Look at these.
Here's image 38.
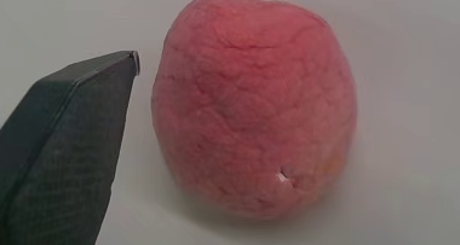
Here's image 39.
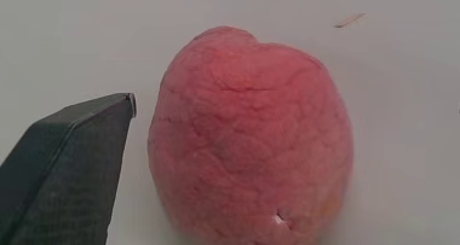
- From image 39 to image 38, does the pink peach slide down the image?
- no
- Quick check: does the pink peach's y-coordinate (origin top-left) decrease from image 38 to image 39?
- no
